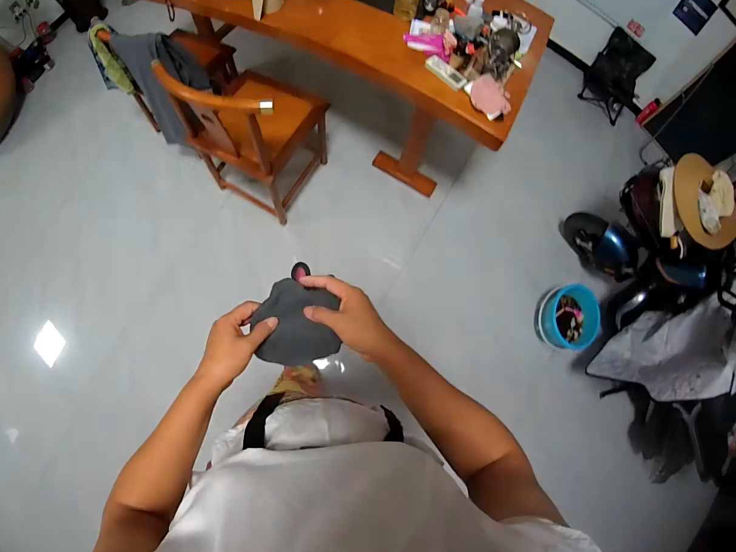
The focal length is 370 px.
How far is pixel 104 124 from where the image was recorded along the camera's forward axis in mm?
1505

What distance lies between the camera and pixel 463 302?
1.541m

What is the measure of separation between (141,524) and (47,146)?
2.188m

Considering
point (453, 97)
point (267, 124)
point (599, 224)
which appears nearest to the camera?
point (453, 97)

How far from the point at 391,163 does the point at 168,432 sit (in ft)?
4.720

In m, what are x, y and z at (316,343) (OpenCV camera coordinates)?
(-0.068, 0.092, 0.496)

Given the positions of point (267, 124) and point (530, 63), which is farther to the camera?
point (267, 124)

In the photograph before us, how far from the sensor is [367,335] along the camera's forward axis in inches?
17.92

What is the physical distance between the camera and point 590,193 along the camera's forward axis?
1.797 meters

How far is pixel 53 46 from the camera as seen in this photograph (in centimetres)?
155.2

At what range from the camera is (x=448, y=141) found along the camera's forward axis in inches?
57.13

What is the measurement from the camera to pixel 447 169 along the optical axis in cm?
155.2

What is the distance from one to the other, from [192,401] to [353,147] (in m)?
1.404

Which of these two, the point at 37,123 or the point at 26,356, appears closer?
the point at 26,356

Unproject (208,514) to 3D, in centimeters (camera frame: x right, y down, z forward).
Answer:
(-13.1, 21.5, 25.7)

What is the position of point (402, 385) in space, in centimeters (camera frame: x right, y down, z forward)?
(4.5, 13.5, 44.4)

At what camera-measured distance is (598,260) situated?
4.646 ft

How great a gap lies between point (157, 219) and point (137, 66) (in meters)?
0.711

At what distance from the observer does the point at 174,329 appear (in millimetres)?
1350

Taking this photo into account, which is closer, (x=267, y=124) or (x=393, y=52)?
(x=393, y=52)

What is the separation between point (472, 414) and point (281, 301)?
287 millimetres

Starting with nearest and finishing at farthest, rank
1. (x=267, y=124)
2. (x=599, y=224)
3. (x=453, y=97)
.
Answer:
(x=453, y=97), (x=267, y=124), (x=599, y=224)

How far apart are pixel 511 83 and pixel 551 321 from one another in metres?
0.890
